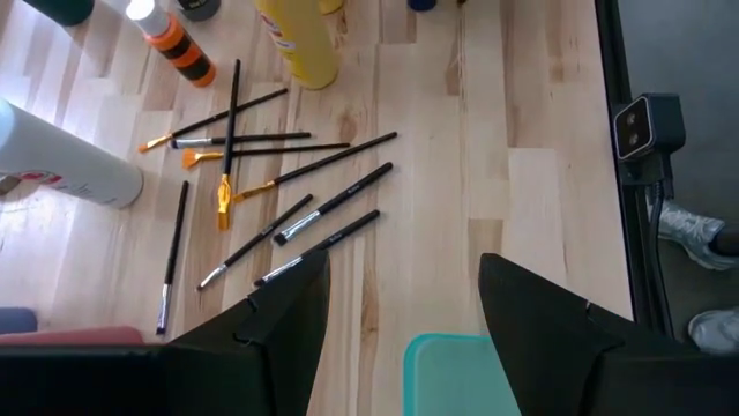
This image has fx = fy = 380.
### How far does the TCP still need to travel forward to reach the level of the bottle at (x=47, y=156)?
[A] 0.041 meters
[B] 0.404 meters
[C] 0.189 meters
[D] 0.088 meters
C

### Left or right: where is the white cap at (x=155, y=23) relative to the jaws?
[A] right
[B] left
B

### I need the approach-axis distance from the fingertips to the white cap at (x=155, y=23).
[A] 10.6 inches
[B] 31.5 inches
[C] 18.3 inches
A

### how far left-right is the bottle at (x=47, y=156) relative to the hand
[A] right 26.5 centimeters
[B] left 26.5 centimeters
B

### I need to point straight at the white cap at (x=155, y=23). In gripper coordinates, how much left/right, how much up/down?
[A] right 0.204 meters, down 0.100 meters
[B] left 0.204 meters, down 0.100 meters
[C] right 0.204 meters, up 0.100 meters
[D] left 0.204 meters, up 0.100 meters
D

